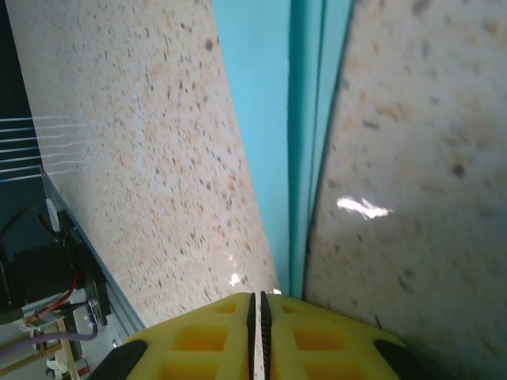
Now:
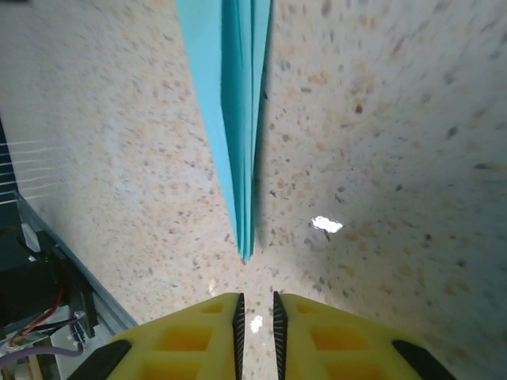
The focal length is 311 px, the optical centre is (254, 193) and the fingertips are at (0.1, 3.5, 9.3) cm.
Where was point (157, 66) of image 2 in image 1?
[171, 61]
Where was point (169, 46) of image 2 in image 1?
[187, 37]
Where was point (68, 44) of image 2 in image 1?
[82, 24]
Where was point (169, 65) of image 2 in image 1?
[185, 61]
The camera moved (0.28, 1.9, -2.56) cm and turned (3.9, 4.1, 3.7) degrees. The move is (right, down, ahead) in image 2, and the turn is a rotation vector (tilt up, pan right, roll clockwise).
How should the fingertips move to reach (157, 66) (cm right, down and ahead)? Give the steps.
Match in image 1: (171, 61)
Lens distortion: small
Without the rotation = (171, 61) rotated by (-3.9, -4.1, -3.7) degrees = (141, 89)
Parallax in y = 89 - 66 = 23 px
Pixels from centre = 89 - 193 = -104 px
Depth = (focal length * move down - pixels from centre * move ahead) / parallax = (311 * 1.9 - (-104) * (-2.56)) / 23 = (590.9 - 266.24) / 23 = 324.66 / 23 = 14.1 cm
Right of the camera = (x - centre x) * depth / focal length = (157 - 254) * 14.1 / 311 = -4.4 cm
Down from the camera = (y - centre y) * depth / focal length = (66 - 193) * 14.1 / 311 = -5.8 cm
Offset = (right, down, depth) - fingertips = (-4.4, -5.8, 14.1) - (0.1, 3.5, 9.3) = (-4.5, -9.3, 4.8) cm
Is that point where the fingertips would close? no
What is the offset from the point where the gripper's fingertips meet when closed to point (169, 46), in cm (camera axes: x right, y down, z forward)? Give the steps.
Match in image 1: (187, 37)
Lens distortion: small
Without the rotation = (187, 37) rotated by (-3.9, -4.1, -3.7) degrees = (157, 65)
Parallax in y = 65 - 46 = 19 px
Pixels from centre = 65 - 193 = -128 px
Depth = (focal length * move down - pixels from centre * move ahead) / parallax = (311 * 1.9 - (-128) * (-2.56)) / 19 = (590.9 - 327.68) / 19 = 263.22 / 19 = 13.9 cm
Right of the camera = (x - centre x) * depth / focal length = (169 - 254) * 13.9 / 311 = -3.8 cm
Down from the camera = (y - centre y) * depth / focal length = (46 - 193) * 13.9 / 311 = -6.6 cm
Offset = (right, down, depth) - fingertips = (-3.8, -6.6, 13.9) - (0.1, 3.5, 9.3) = (-3.9, -10.1, 4.6) cm
Is that point where the fingertips would close? no
